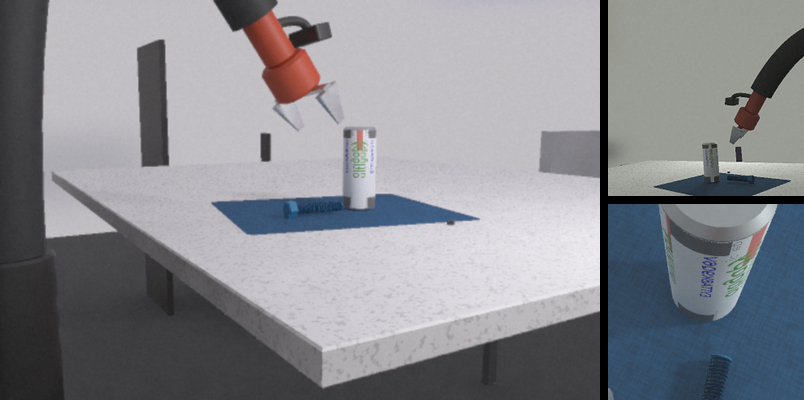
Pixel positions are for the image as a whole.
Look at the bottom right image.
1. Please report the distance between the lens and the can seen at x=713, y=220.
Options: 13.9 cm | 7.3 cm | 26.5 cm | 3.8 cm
13.9 cm
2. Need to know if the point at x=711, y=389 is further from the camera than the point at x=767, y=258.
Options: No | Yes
No
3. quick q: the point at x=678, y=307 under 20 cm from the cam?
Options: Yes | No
No
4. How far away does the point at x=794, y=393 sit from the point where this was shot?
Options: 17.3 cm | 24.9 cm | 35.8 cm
24.9 cm
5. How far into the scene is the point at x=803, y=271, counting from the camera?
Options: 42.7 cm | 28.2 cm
28.2 cm
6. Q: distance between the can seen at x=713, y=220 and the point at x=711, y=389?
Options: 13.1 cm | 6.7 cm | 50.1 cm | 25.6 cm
13.1 cm
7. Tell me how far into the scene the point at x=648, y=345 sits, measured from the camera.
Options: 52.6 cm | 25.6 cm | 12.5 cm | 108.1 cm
25.6 cm
